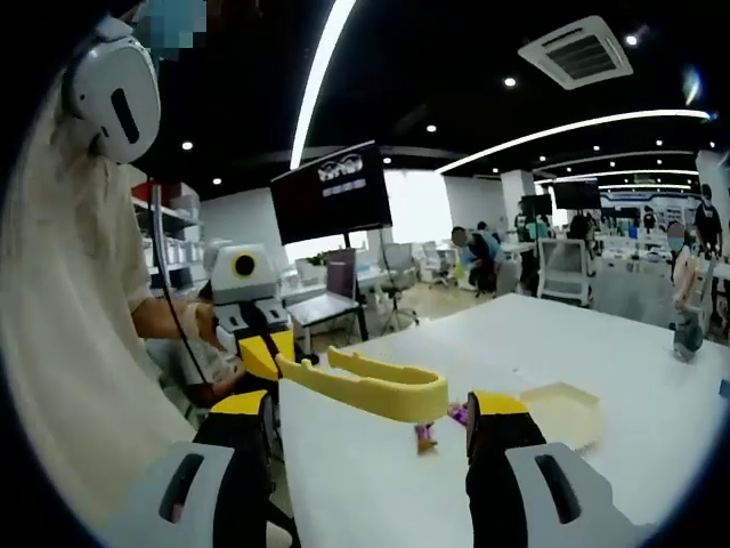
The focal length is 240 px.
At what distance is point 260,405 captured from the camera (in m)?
0.091

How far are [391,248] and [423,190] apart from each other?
2.803m

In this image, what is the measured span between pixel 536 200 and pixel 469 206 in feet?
8.673

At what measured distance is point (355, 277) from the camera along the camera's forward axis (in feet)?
3.385

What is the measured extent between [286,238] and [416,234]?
14.926 feet

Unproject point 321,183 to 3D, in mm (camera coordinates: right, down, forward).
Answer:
(-208, -429, 966)

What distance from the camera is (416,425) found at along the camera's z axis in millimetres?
423

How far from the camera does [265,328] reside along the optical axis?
0.682ft

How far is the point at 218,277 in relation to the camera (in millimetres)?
223

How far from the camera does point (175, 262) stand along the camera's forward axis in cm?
178.1

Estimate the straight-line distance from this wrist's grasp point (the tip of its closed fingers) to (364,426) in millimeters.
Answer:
415

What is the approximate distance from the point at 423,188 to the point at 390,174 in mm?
871

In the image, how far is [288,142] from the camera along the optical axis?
3244mm

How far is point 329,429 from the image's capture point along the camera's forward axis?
0.453 m

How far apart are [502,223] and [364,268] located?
198.69 inches

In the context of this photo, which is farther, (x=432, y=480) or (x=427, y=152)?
(x=427, y=152)

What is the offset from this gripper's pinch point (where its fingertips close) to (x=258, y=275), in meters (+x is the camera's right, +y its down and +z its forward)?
(-0.132, -0.063, 0.116)

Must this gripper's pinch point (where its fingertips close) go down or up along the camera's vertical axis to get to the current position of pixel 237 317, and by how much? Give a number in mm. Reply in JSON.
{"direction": "up", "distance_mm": 20}

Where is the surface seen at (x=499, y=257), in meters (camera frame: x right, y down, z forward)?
(1.450, -0.282, 2.422)

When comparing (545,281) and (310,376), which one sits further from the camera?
(545,281)

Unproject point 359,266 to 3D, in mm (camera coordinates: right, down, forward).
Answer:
(-115, -192, 2894)

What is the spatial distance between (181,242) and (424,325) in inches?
95.79

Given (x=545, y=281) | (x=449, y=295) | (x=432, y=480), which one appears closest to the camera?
(x=432, y=480)

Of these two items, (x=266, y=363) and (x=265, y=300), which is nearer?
(x=266, y=363)

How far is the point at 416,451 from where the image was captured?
36.1cm

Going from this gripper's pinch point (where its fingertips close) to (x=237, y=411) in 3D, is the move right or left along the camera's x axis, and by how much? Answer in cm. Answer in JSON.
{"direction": "left", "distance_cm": 6.7}

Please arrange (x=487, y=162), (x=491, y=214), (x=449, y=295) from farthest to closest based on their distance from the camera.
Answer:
(x=491, y=214) → (x=487, y=162) → (x=449, y=295)
